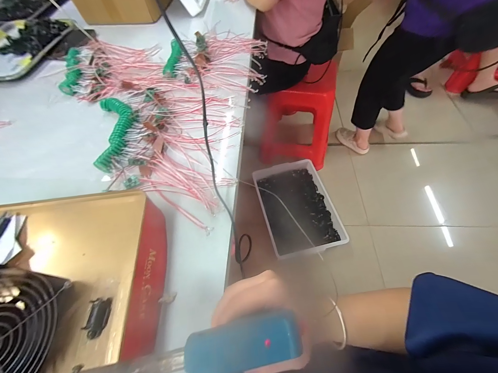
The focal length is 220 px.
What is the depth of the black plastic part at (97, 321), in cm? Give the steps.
Endpoints: (103, 298), (90, 340)
Real size ≈ 4.6 cm
Size in pixels = sqrt((103 - 90)^2 + (340 - 298)^2) = 44 px
Depth = focal length * real size / size in pixels = 220 * 4.6 / 44 = 23.0 cm
